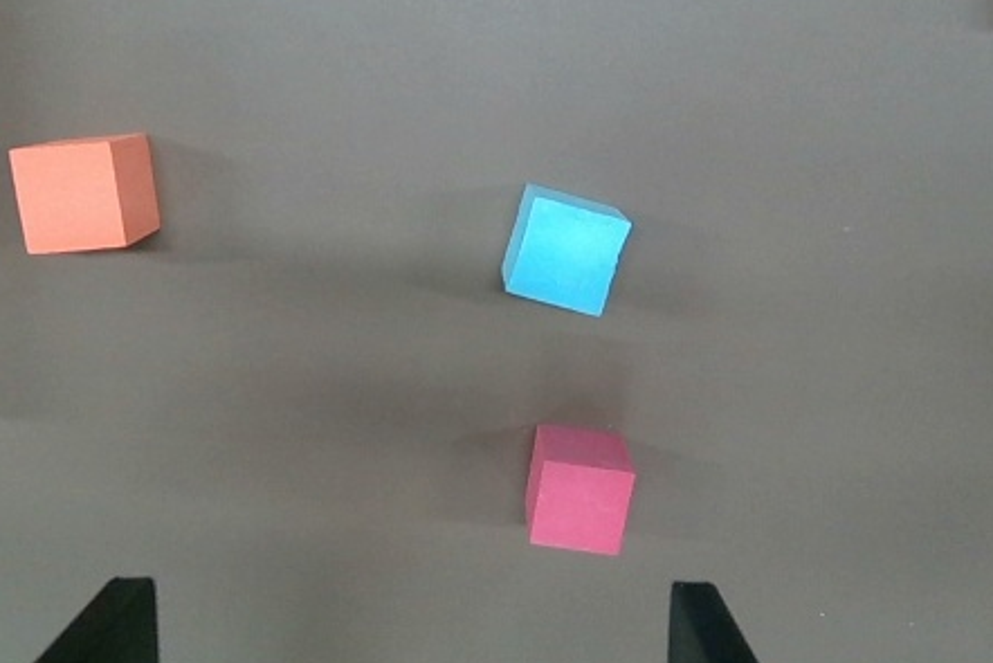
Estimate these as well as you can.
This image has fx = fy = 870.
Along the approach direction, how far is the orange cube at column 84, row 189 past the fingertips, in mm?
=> 348 mm
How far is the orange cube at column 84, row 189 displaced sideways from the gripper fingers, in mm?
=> left by 216 mm
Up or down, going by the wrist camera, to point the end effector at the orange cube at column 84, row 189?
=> up
